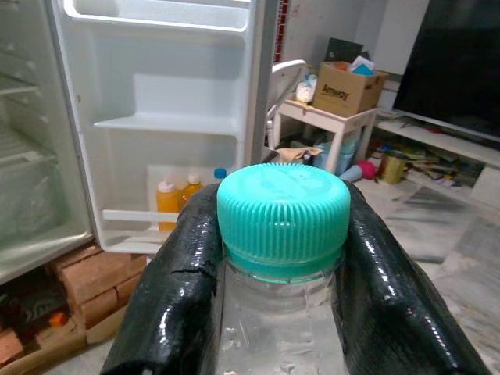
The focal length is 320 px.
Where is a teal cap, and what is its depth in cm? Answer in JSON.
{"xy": [283, 212], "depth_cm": 6.4}
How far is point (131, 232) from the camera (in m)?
0.784
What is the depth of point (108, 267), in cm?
86.4
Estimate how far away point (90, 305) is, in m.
0.842
